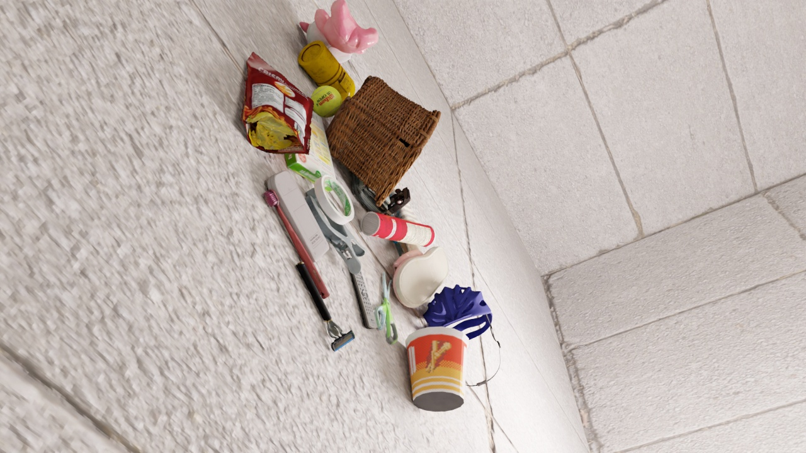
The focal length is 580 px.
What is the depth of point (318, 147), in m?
1.059
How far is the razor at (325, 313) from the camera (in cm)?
88.0
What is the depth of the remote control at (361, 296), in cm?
103.9
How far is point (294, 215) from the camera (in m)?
0.917
